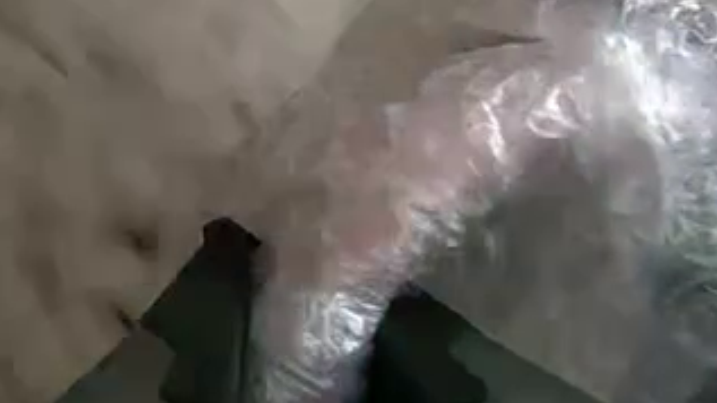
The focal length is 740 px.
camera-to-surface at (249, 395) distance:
3.0 inches.
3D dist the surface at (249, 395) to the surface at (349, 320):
0.5 inches.
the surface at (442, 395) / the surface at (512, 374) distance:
0.3 inches.
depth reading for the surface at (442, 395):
2.5 inches.
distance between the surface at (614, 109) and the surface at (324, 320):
1.6 inches.
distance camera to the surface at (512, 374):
2.7 inches.
